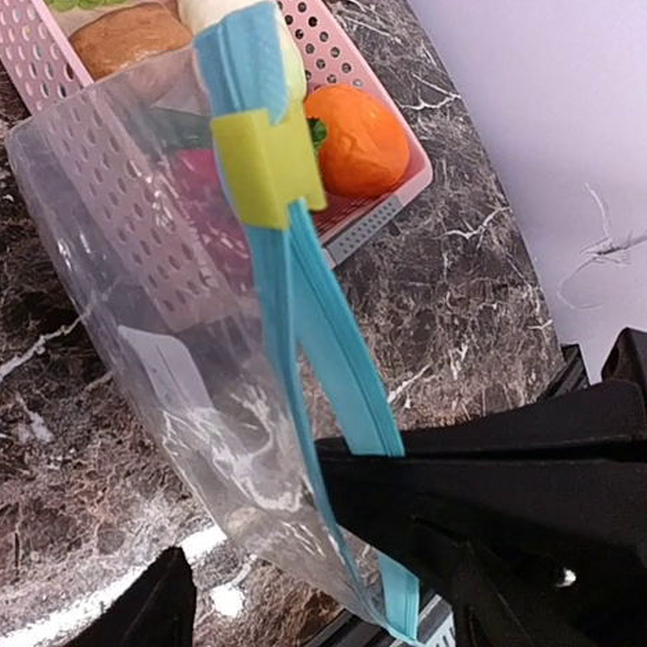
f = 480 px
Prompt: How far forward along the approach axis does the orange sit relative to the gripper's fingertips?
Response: 22.4cm ahead.

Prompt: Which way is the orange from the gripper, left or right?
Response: Right, no doubt.

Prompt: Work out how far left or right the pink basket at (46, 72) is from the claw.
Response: I'd say 13.6cm to the left.

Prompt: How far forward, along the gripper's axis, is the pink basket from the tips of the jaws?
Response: 15.8cm along the approach axis.

